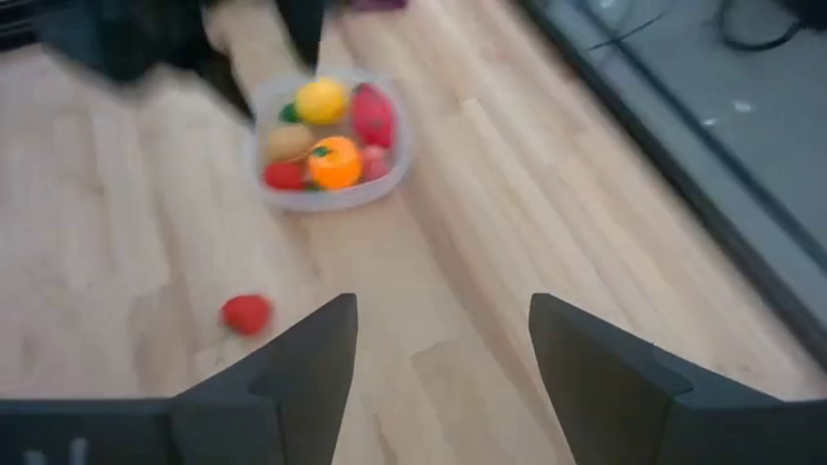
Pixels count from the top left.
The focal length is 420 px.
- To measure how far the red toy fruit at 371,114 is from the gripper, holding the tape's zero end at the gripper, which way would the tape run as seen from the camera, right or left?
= left
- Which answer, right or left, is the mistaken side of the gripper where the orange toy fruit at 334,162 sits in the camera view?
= right
